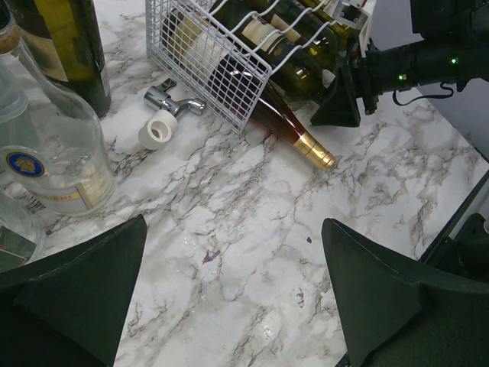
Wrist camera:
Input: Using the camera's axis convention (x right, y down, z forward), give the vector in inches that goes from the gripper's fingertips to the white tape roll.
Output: [-4.4, -3.7, 9.8]
